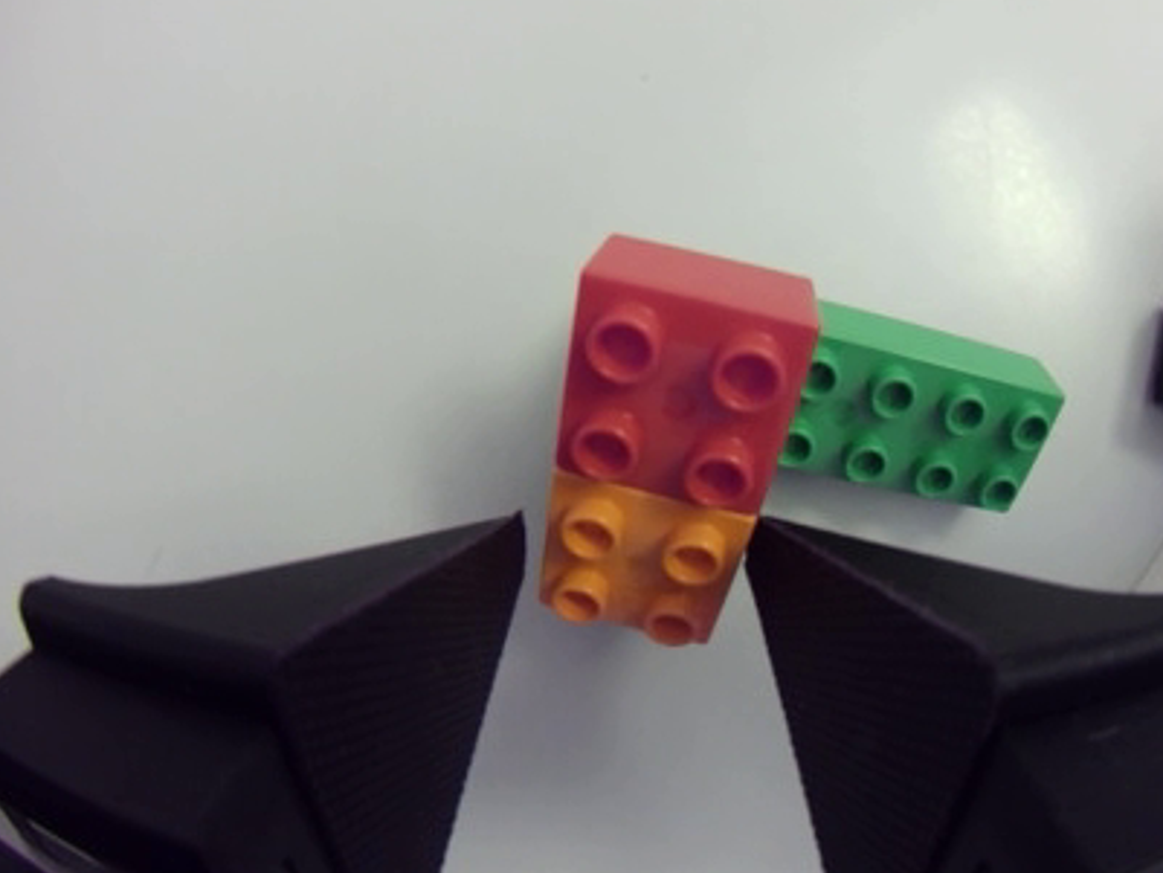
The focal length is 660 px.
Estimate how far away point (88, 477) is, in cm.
16.6
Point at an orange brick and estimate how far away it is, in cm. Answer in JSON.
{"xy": [648, 558], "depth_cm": 12.4}
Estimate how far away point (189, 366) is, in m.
0.164
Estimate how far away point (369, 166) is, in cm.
16.4
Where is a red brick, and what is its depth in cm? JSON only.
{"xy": [677, 392], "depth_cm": 11.0}
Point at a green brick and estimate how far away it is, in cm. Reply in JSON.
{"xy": [923, 427], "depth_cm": 12.2}
